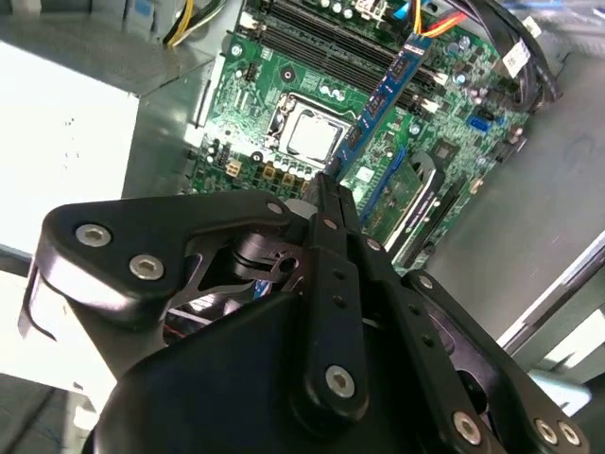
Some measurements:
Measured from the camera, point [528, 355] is 0.22 m away.
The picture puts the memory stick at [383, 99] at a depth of 0.17 m.
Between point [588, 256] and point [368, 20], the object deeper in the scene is point [368, 20].
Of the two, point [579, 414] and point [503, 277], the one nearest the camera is point [503, 277].
